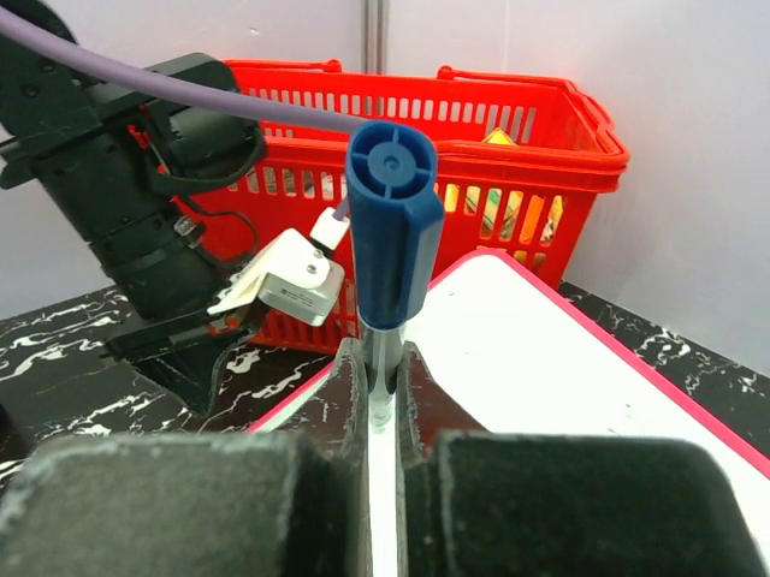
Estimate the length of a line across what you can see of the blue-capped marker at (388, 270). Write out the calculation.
Real span: about 1.4 cm
Opposite edges: (355, 274), (432, 267)
Apparent span = sqrt((432 - 355)^2 + (274 - 267)^2) = 77 px
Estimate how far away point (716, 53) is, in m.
0.434
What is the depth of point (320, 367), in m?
0.483
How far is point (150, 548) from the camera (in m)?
0.030
